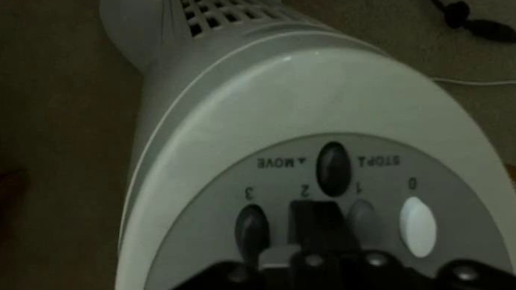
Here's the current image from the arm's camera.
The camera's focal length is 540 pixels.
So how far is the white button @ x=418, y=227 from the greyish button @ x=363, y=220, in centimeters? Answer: That's roughly 1.9 centimeters.
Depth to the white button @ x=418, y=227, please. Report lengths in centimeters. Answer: It's roughly 17.2 centimeters from the lens.
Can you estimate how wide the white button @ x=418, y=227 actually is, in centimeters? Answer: 1.2 centimeters, roughly.
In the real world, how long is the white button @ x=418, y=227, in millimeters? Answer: It's about 19 millimeters long.
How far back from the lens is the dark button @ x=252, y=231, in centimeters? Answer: Approximately 16.6 centimeters.
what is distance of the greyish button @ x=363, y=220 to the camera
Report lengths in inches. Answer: I'd estimate 6.6 inches.
